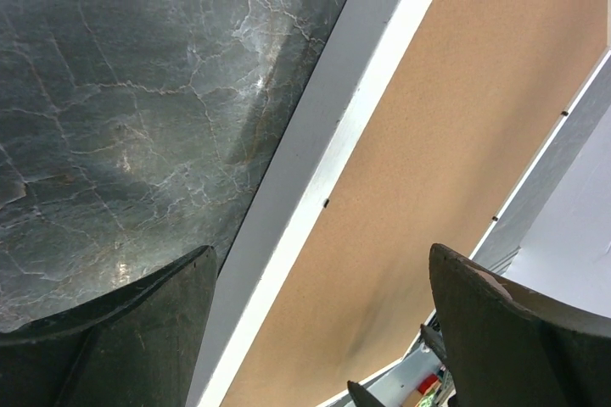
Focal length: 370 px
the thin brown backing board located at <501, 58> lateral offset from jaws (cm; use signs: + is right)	11.2
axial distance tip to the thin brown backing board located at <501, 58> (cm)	13.3
